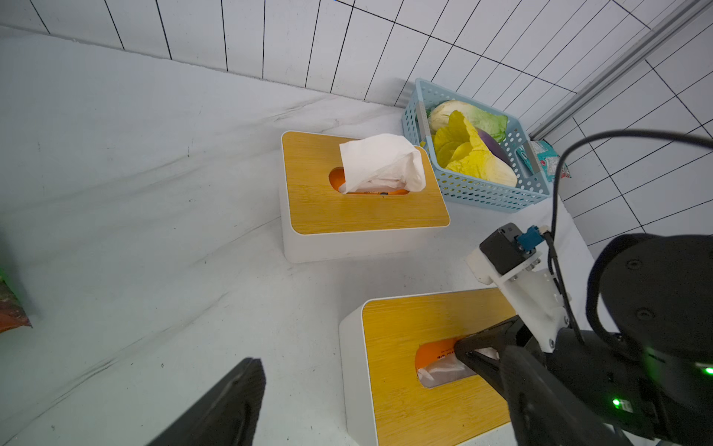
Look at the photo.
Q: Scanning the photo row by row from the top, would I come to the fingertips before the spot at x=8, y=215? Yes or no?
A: No.
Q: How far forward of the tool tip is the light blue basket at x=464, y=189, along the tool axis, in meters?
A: I'd say 0.368 meters.
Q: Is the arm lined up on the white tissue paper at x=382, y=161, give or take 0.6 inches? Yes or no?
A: No
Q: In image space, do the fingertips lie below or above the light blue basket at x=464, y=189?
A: In the photo, the fingertips are below the light blue basket at x=464, y=189.
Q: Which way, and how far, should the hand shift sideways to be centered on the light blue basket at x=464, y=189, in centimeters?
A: 17.2 centimeters right, more or less.
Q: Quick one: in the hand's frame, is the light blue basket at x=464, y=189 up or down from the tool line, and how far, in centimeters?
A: Shift 6.4 centimeters down.
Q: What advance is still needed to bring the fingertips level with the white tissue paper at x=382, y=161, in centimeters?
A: 20.4 centimeters.
